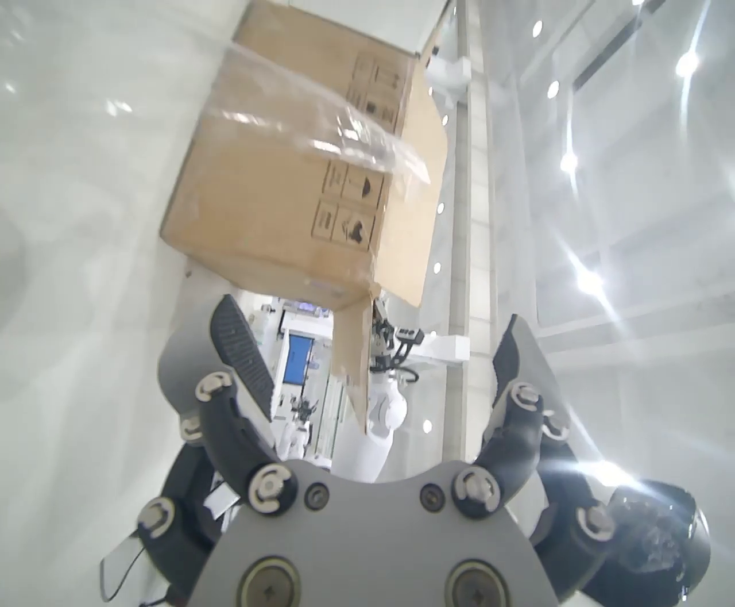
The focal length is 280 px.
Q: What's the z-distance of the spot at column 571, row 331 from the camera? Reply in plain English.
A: Relative to the camera, the spot at column 571, row 331 sits at a depth of 5291 mm.
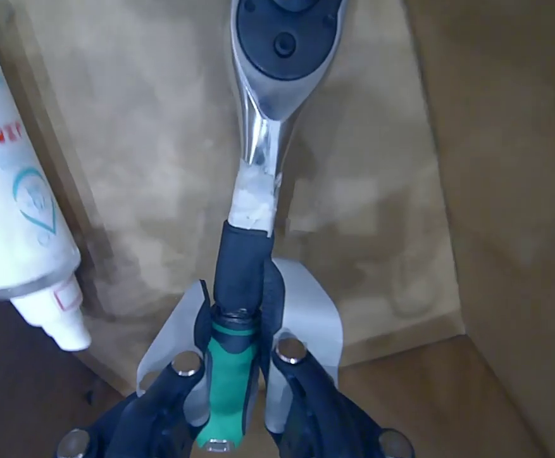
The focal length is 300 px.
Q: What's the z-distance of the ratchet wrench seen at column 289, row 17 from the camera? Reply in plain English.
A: Relative to the camera, the ratchet wrench seen at column 289, row 17 sits at a depth of 88 mm.
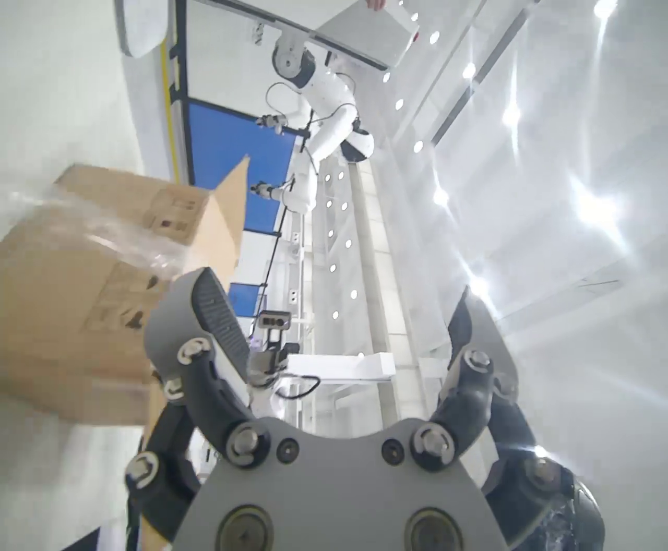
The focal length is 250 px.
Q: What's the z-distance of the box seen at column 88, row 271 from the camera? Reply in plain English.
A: Relative to the camera, the box seen at column 88, row 271 sits at a depth of 207 mm.
